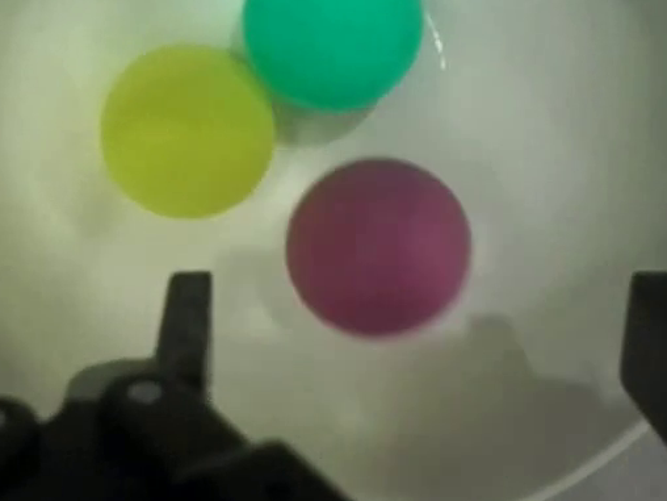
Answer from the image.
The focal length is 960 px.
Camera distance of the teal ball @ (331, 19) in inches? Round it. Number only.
8

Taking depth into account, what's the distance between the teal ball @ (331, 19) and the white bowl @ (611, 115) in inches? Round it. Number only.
3

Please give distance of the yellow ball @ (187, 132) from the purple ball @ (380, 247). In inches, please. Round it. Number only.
2

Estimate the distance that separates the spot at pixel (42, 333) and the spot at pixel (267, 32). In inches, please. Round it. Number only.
3

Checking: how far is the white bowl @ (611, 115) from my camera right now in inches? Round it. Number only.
9

